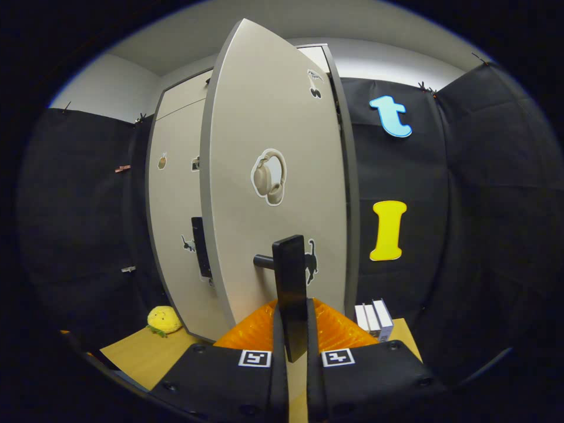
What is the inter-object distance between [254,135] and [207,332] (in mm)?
625

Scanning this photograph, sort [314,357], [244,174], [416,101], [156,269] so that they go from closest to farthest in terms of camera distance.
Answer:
1. [314,357]
2. [244,174]
3. [416,101]
4. [156,269]

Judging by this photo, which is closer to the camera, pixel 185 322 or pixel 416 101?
pixel 185 322

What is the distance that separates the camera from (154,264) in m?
0.833

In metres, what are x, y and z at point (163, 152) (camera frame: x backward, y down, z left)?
(-0.384, -0.169, 0.302)

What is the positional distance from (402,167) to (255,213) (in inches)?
31.55

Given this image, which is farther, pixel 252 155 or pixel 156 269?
pixel 156 269

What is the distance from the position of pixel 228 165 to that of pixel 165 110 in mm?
464

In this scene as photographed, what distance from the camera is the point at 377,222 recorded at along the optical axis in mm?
738

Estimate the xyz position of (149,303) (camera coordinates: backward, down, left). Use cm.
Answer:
(-85.1, 66.2, 87.8)

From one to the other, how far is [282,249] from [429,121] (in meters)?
1.057

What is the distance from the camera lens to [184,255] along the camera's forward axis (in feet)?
1.310

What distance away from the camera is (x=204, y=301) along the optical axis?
410 mm

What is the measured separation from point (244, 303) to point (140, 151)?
1.093 meters

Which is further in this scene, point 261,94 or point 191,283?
point 191,283

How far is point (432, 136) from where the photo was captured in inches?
24.88

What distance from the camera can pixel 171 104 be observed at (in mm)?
374

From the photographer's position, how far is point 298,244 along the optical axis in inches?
4.97

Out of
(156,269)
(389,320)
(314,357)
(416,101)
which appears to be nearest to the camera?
(314,357)

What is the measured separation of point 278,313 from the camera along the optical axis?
0.379ft

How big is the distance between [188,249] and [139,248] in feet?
2.402

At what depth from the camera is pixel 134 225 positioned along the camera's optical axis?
31.40 inches

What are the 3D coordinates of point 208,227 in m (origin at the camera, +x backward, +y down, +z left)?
(-0.139, 0.014, 0.057)
